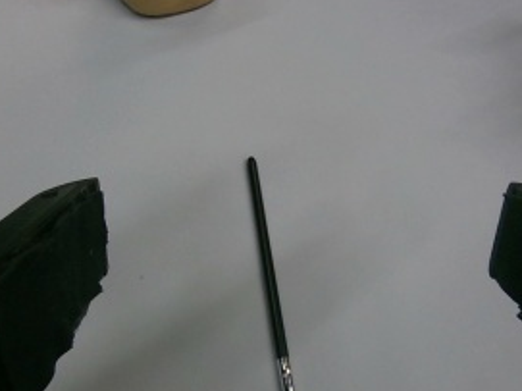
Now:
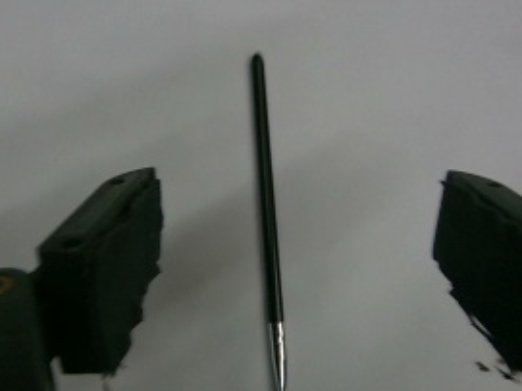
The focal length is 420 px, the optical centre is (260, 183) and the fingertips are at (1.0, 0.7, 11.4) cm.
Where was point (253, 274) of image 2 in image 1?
[260, 318]
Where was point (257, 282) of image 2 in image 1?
[263, 324]
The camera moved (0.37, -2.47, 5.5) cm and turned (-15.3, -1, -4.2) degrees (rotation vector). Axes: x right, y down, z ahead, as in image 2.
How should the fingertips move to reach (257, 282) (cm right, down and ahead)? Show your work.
Same point in image 1: (263, 324)
Lens distortion: small
Without the rotation = (263, 324) rotated by (15.3, 1, 4.2) degrees = (264, 207)
Parallax in y = 207 − 282 = -75 px
Pixels from centre = 207 − 183 = 24 px
Depth = (focal length × move down − pixels from centre × move ahead) ÷ parallax = (420 × (-2.47) − 24 × 5.5) ÷ (-75) = (-1037.4 − 132) ÷ (-75) = -1169.4 ÷ (-75) = 15.6 cm
Right of the camera = (x − centre x) × depth ÷ focal length = (257 − 260) × 15.6 ÷ 420 = -0.1 cm
Down from the camera = (y − centre y) × depth ÷ focal length = (282 − 183) × 15.6 ÷ 420 = 3.7 cm
Offset = (right, down, depth) − fingertips = (-0.1, 3.7, 15.6) − (1.0, 0.7, 11.4) = (-1.1, 3.0, 4.2) cm
Between the fingers? no
